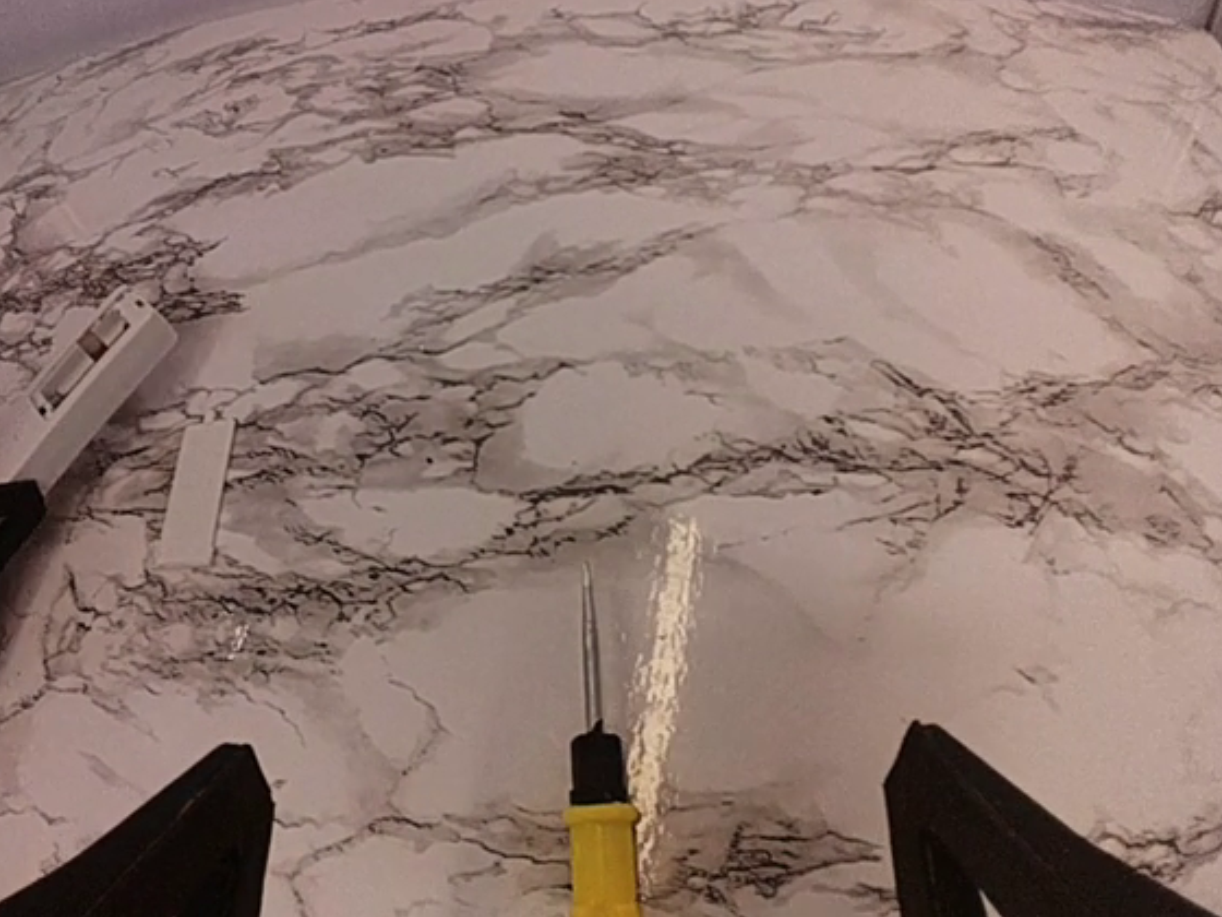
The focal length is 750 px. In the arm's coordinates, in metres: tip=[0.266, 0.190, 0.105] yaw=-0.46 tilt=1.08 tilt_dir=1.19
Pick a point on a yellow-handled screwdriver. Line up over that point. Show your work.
Yellow-handled screwdriver: pixel (598, 819)
Spot straight below the gripper: (628, 823)
Error right in the image ~ -0.006 m
Error up in the image ~ 0.001 m
Image right, in the arm's axes = (cos(yaw), sin(yaw)) = (cos(-0.46), sin(-0.46)) = (0.896, -0.444)
Image up, in the arm's axes = (-sin(yaw), cos(yaw)) = (0.444, 0.896)
Move = error right * image right + error up * image up = -0.006 * (0.896, -0.444) + 0.001 * (0.444, 0.896) = (-0.005, 0.004) m
Target = tip + move = (0.266, 0.190) + (-0.005, 0.004) = (0.261, 0.194) m
Length of the move = sqrt((-0.005)**2 + 0.004**2) = 0.006 m
Lined up to begin with (within 0.02 m)? 0.006 < 0.02, so yes
